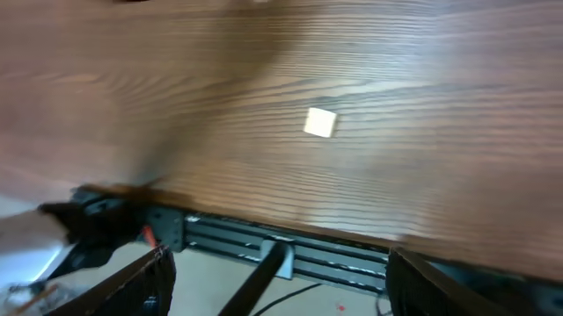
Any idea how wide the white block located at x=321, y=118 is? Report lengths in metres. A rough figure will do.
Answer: I'd estimate 0.03 metres.
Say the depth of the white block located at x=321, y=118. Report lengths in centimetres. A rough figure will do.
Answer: About 34 centimetres.
